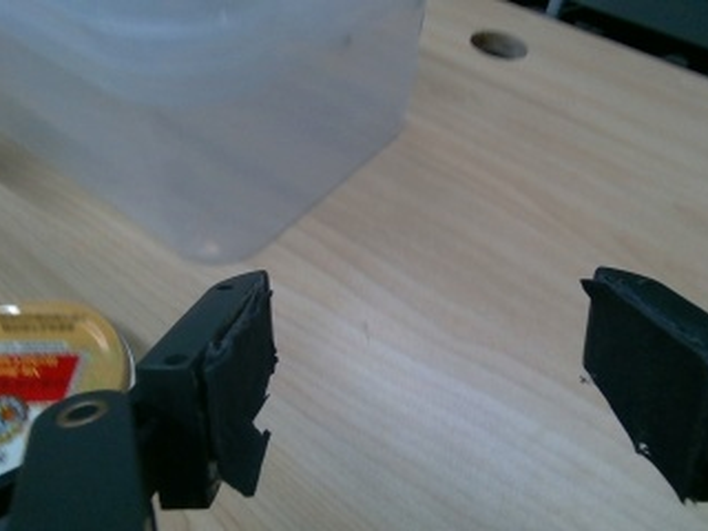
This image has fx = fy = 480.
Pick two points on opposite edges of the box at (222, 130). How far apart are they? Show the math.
True size ≈ 21.8 cm
Edge pixels: (1, 130), (397, 130)
Size in the image = 397 − 1 = 396 px
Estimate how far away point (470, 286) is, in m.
0.237
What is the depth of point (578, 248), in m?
0.262
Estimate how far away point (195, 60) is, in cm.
15.8
